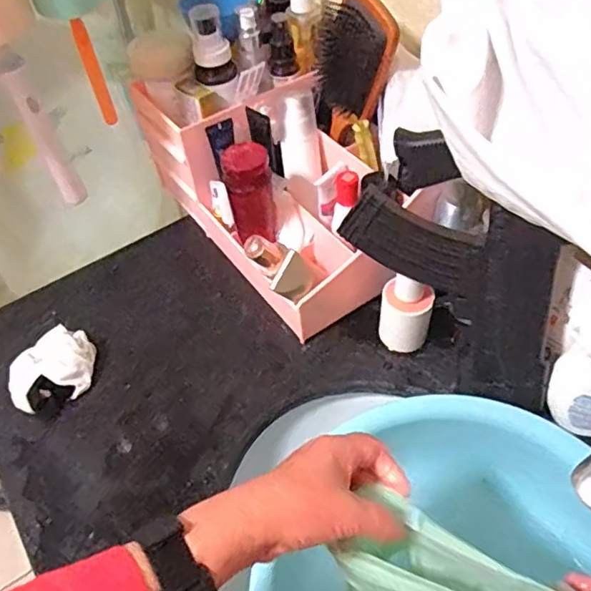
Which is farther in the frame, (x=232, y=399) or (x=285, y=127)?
(x=285, y=127)

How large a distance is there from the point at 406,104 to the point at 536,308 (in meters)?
0.221

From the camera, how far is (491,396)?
553mm

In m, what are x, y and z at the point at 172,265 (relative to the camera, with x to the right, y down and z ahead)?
(-0.155, -0.037, 0.716)

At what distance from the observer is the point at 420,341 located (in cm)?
60.7

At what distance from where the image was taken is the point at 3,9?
1.596 feet

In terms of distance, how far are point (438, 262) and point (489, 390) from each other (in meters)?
0.142

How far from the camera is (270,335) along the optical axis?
2.063 feet

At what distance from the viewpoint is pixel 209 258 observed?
28.06 inches

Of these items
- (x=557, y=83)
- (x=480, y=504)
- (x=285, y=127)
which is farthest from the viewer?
(x=285, y=127)

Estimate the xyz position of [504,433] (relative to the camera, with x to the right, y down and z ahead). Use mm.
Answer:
(204, 136, 565)

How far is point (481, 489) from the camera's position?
58.5 centimetres

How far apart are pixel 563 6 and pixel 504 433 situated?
377mm

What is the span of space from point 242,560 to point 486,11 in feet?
1.210

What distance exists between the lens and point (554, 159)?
1.361 ft

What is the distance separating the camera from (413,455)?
0.567 meters

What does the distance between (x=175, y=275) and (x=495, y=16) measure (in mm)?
464

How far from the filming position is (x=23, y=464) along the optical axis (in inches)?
21.94

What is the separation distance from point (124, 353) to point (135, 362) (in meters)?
0.018

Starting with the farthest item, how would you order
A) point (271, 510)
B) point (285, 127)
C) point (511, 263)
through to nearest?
1. point (285, 127)
2. point (511, 263)
3. point (271, 510)

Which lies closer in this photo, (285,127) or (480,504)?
(480,504)

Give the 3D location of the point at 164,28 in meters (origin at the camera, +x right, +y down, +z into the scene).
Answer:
(-0.266, -0.542, 1.150)

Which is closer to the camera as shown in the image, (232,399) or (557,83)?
(557,83)
